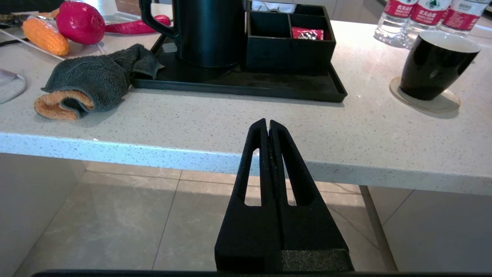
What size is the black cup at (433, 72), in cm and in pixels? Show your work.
Actual size ≈ 12.2 cm
Edges: (420, 99), (453, 34)
Size in the image = sqrt((453 - 420)^2 + (99 - 34)^2) = 73 px
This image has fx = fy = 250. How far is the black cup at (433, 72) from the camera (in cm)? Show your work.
Depth = focal length * actual size / size in the image = 250 * 12.2 / 73 = 41.8 cm
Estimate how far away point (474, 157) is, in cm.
34.9
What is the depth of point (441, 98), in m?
0.458
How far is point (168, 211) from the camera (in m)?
1.228
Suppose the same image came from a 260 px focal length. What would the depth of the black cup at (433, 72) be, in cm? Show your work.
Depth = focal length * actual size / size in the image = 260 * 12.2 / 73 = 43.5 cm
